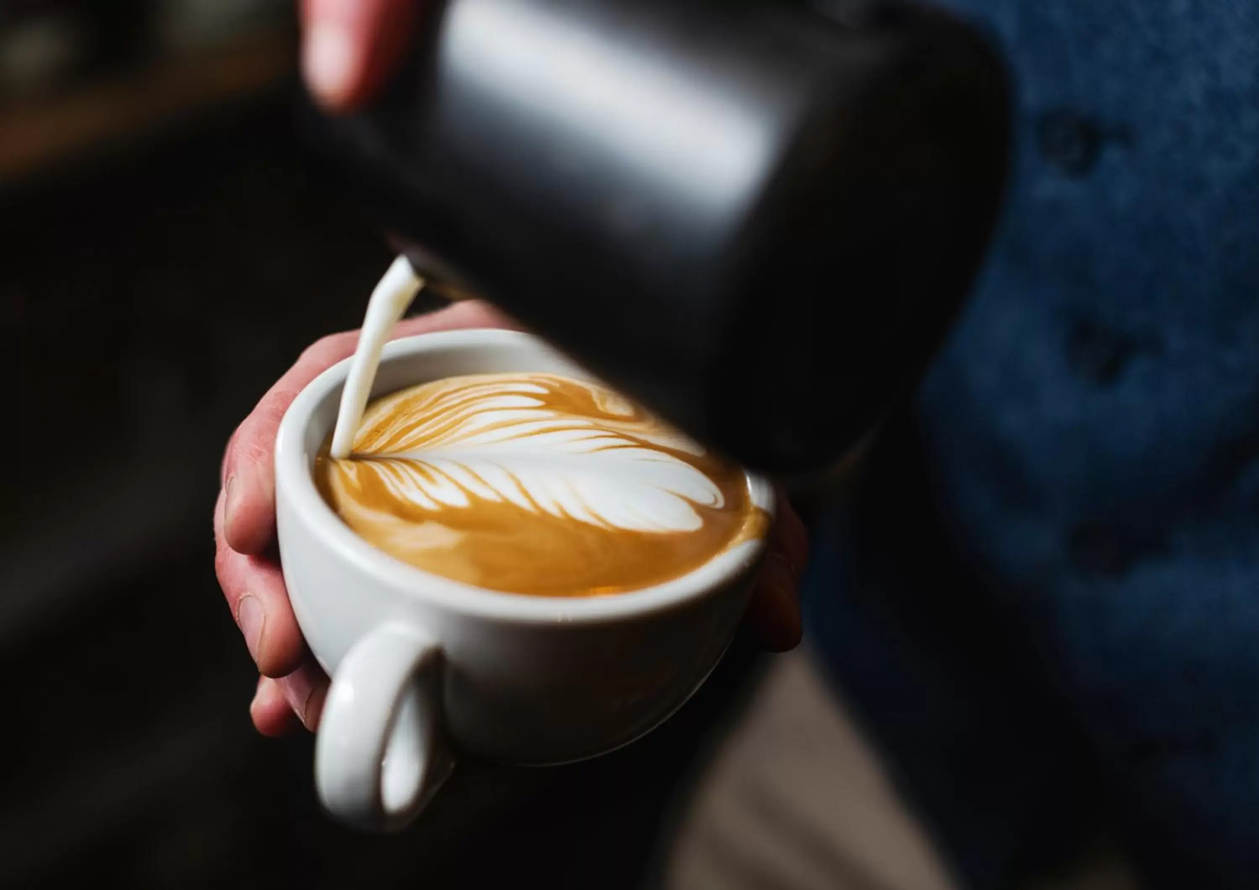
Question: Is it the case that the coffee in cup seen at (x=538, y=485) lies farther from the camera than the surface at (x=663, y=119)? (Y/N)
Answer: Y

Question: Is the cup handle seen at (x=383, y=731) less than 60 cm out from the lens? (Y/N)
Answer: Y

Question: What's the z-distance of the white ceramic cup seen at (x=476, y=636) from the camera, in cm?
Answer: 35.1 cm

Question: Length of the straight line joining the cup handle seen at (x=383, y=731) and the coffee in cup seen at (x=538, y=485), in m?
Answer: 0.082 m

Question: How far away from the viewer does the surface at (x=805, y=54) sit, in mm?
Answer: 298 mm

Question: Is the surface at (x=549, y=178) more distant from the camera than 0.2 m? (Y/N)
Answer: Y

